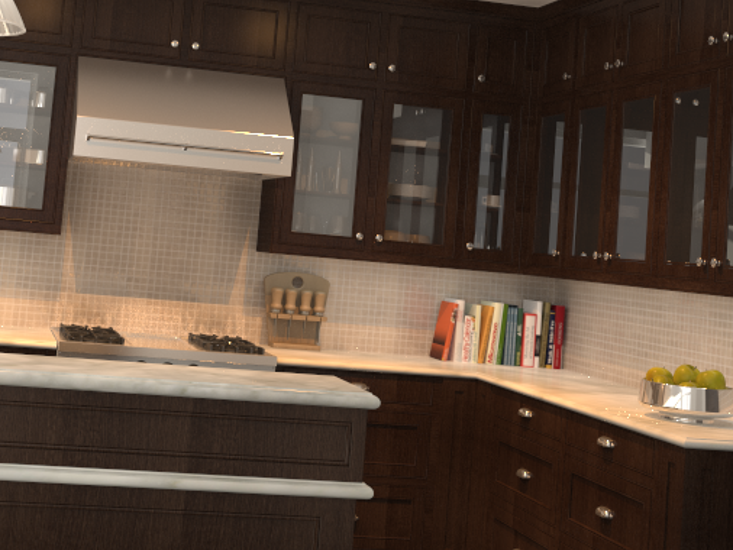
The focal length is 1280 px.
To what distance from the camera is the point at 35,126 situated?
17.8 feet

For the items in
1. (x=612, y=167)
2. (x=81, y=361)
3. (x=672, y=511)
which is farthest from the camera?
(x=612, y=167)

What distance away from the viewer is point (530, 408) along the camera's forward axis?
5.18 m

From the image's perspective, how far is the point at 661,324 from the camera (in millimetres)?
5472

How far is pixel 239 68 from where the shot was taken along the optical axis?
5.65 meters

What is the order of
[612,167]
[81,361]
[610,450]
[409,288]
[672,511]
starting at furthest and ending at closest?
[409,288], [612,167], [610,450], [672,511], [81,361]

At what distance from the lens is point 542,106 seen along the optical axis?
5.97m

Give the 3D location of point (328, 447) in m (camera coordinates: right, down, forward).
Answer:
(-0.08, 0.35, 2.72)

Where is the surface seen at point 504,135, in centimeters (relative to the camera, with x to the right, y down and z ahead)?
(64, -65, 603)

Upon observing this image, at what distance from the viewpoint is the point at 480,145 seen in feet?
19.7

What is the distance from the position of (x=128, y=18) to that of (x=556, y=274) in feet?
7.19

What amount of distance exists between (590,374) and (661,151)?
1.44 m

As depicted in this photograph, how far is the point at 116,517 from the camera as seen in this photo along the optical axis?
2.60 m

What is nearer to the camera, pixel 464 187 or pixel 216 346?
pixel 216 346

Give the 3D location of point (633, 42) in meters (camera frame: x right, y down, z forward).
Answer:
(1.07, -0.93, 5.19)

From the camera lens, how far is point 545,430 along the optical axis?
5.04m

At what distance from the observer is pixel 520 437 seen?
525 cm

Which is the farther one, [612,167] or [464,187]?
[464,187]

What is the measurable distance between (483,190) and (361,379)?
1.11 m

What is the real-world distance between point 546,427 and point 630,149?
1.13m

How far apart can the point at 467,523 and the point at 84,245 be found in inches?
81.6

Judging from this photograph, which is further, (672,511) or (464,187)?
(464,187)

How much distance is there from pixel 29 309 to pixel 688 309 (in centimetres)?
282
